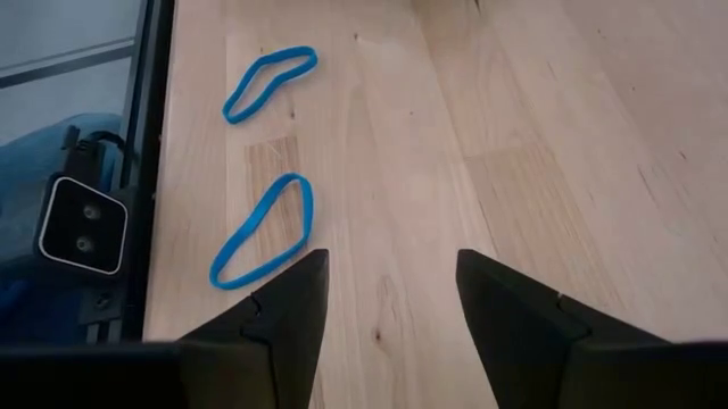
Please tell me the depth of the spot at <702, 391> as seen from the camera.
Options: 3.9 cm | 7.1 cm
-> 3.9 cm
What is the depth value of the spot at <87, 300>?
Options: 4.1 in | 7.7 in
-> 7.7 in
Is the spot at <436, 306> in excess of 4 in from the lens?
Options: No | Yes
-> Yes
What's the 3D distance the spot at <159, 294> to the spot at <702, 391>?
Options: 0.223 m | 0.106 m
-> 0.223 m
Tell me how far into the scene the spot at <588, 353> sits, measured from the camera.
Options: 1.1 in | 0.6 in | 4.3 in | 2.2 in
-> 2.2 in
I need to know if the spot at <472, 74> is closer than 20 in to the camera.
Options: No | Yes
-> Yes
